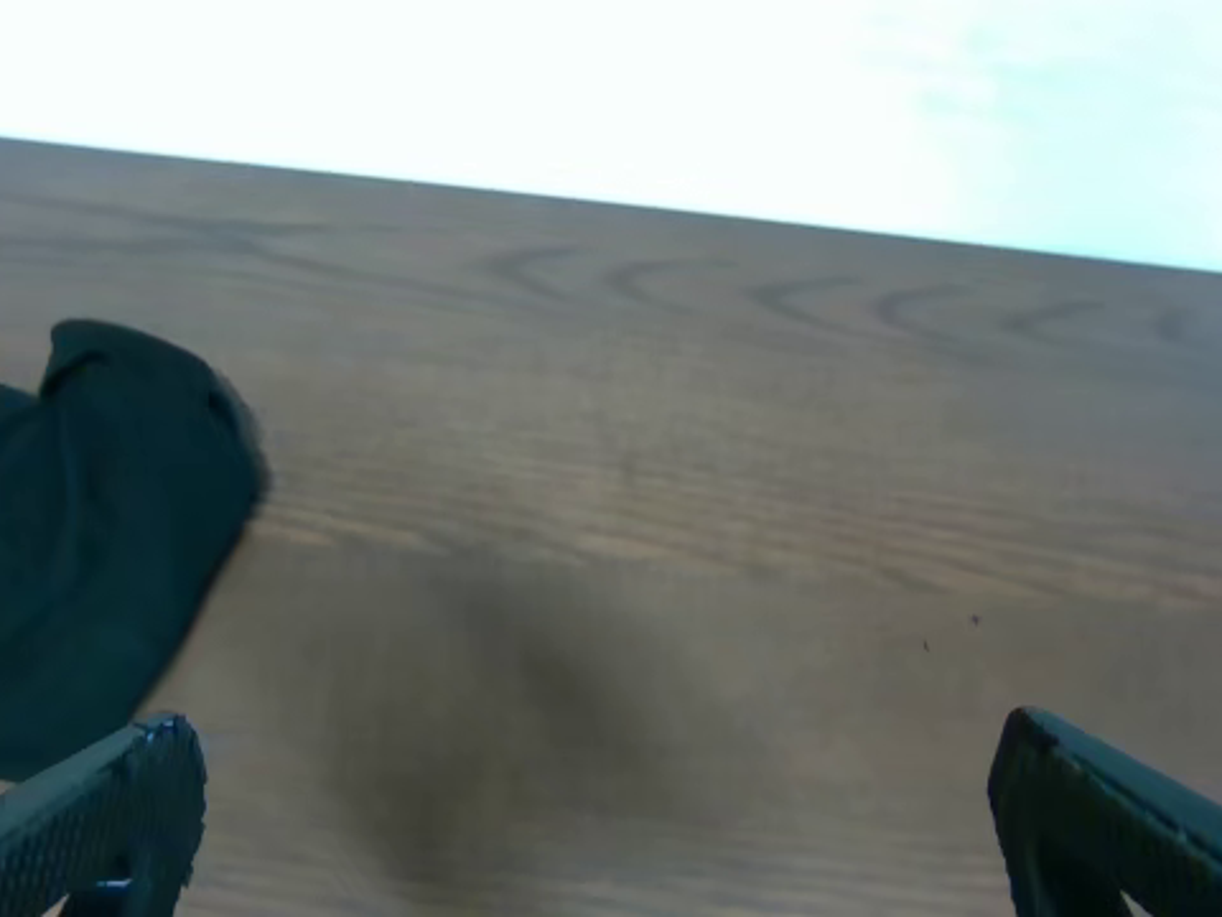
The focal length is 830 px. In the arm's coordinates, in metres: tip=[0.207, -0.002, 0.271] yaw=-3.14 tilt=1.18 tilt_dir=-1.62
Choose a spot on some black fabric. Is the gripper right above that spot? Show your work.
Black fabric: pixel (1, 526)
Spot straight below the gripper: below the picture
Gap right in the picture ≈ -0.233 m
Gap up in the picture ≈ 0.180 m
Picture right, in the arm's axes = (cos(yaw), sin(yaw)) = (cos(-3.14), sin(-3.14)) = (-1.000, -0.002)
Picture up, in the arm's axes = (-sin(yaw), cos(yaw)) = (0.002, -1.000)
Move = gap right * picture right + gap up * picture up = -0.233 * (-1.000, -0.002) + 0.180 * (0.002, -1.000) = (0.233, -0.180) m
Target = tip + move = (0.207, -0.002) + (0.233, -0.180) = (0.440, -0.182) m
Distance to move = sqrt(0.233^2 + (-0.180)^2) = 0.294 m
Lined up (within 0.02 m)? 0.294 >= 0.02, so no
